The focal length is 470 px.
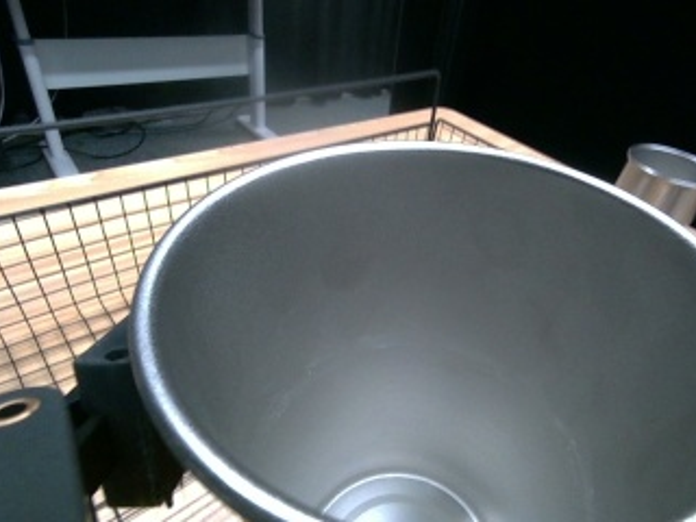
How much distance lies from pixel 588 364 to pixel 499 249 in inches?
1.12

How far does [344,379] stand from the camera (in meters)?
0.118

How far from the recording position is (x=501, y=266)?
0.324 ft

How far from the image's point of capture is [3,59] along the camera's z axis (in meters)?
1.714

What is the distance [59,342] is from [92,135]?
1.841 meters

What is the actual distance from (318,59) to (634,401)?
8.090 feet

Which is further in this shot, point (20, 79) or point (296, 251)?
point (20, 79)

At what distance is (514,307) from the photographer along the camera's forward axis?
0.100 m

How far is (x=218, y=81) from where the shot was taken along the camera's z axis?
7.143ft

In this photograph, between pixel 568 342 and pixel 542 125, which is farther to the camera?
pixel 542 125

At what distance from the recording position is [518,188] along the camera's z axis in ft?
0.295

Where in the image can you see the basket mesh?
[29,270]

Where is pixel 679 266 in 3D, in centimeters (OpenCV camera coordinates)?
(5.1, 0.1, 6.9)

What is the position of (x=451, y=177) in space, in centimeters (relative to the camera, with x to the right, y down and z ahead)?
(2.1, -1.7, 9.4)

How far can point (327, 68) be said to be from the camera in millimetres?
2370

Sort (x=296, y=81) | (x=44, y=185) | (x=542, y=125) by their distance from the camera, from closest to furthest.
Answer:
(x=44, y=185) < (x=542, y=125) < (x=296, y=81)

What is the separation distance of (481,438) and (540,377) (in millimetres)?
30

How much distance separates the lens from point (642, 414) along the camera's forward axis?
7.2 cm
